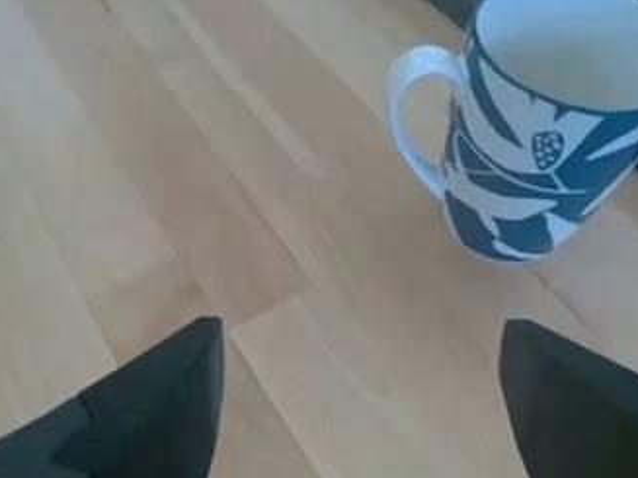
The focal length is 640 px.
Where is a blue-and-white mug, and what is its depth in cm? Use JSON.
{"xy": [570, 77], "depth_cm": 28.6}
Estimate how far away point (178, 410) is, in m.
0.081
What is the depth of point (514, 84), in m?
0.229
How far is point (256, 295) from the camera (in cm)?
29.6
